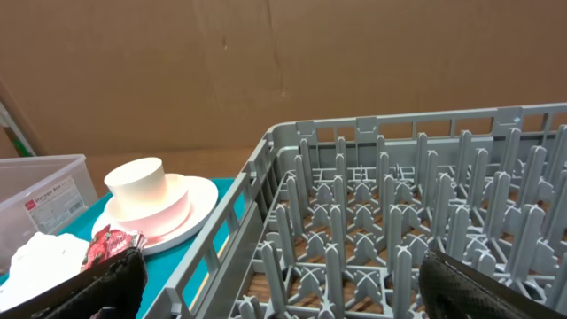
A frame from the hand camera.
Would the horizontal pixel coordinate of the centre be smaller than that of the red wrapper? no
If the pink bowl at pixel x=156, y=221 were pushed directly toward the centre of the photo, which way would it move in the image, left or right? right
